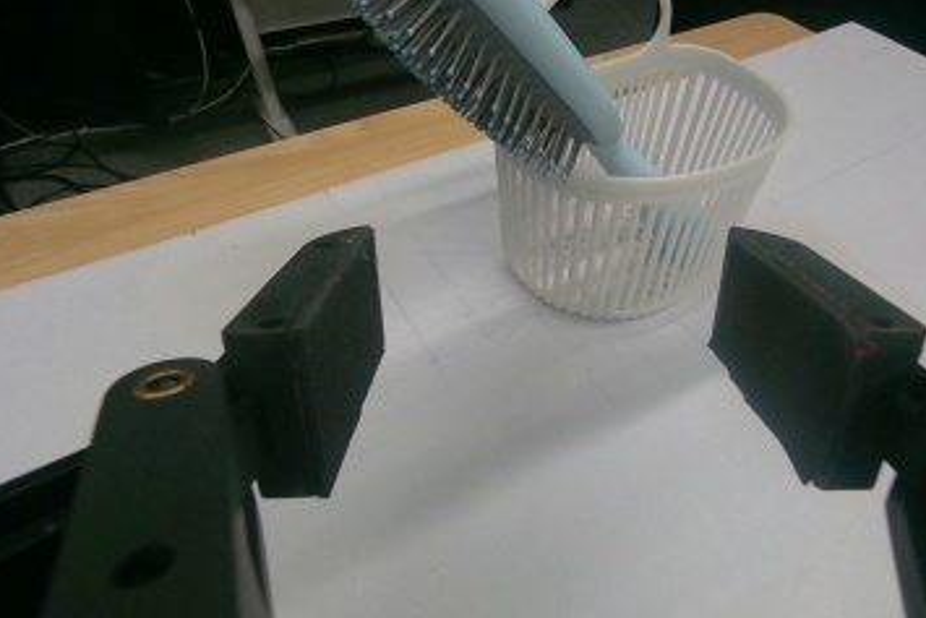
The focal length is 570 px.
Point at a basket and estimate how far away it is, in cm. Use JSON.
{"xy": [611, 238], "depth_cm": 24.1}
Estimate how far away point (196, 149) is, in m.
1.470
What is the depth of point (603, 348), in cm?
28.1
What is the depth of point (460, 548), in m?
0.214
